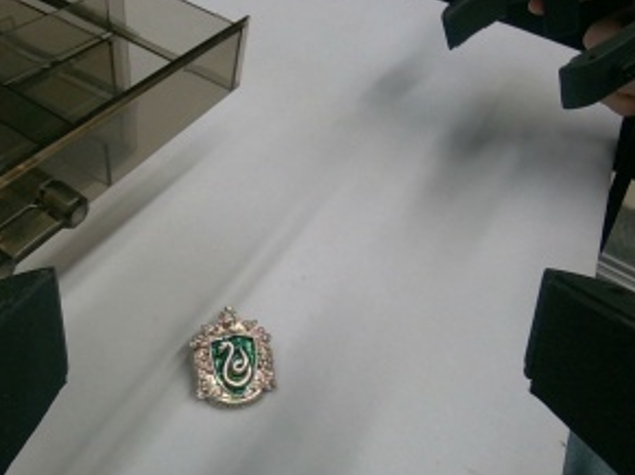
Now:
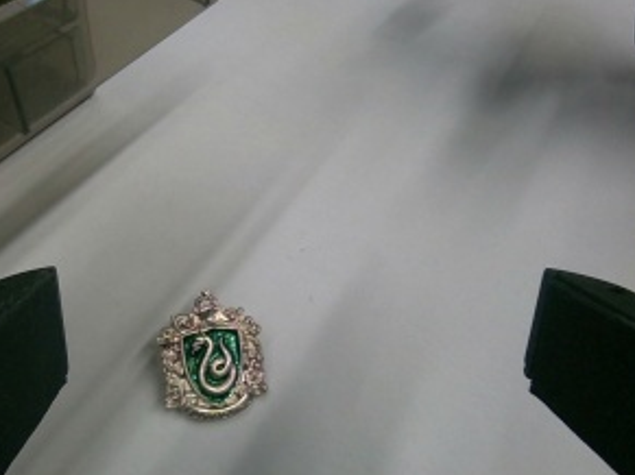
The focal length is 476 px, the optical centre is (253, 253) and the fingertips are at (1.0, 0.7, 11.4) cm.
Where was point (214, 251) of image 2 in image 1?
[233, 277]
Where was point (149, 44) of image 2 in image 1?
[190, 121]
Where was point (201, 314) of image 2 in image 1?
[225, 324]
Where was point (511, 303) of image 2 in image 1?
[478, 320]
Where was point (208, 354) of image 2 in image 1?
[230, 355]
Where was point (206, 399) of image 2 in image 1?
[228, 391]
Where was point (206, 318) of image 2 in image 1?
[229, 327]
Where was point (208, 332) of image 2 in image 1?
[230, 338]
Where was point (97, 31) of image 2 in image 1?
[142, 107]
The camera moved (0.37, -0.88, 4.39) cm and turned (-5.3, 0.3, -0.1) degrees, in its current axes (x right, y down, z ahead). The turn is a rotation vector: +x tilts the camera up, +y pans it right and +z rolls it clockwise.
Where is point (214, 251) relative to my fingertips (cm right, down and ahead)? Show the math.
Same point in image 1: (233, 277)
Lens distortion: small
Without the rotation = (233, 277) rotated by (5.3, -0.3, 0.1) degrees = (231, 233)
Disparity in y = 233 - 251 = -18 px
Pixels from centre = 233 - 253 = -20 px
Depth = (focal length × move down - pixels from centre × move ahead) / disparity = (476 × (-0.88) - (-20) × 4.39) / (-18) = (-418.88 - (-87.8)) / (-18) = -331.08 / (-18) = 18.4 cm
Right of the camera = (x - centre x) × depth / focal length = (214 - 253) × 18.4 / 476 = -1.5 cm
Down from the camera = (y - centre y) × depth / focal length = (251 - 253) × 18.4 / 476 = -0.1 cm
Offset = (right, down, depth) - fingertips = (-1.5, -0.1, 18.4) - (1.0, 0.7, 11.4) = (-2.5, -0.8, 7.0) cm
Between the fingers? no
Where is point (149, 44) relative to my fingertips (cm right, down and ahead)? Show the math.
Same point in image 1: (190, 121)
Lens distortion: small
Without the rotation = (190, 121) rotated by (5.3, -0.3, 0.1) degrees = (186, 72)
Disparity in x = 186 - 149 = 37 px
Pixels from centre = 186 - 253 = -67 px
Depth = (focal length × move right - pixels from centre × move ahead) / disparity = (476 × 0.37 - (-67) × 4.39) / 37 = (176.12 - (-294.13)) / 37 = 470.25 / 37 = 12.7 cm
Right of the camera = (x - centre x) × depth / focal length = (149 - 253) × 12.7 / 476 = -2.8 cm
Down from the camera = (y - centre y) × depth / focal length = (44 - 253) × 12.7 / 476 = -5.6 cm
Offset = (right, down, depth) - fingertips = (-2.8, -5.6, 12.7) - (1.0, 0.7, 11.4) = (-3.8, -6.3, 1.3) cm
Between the fingers? no
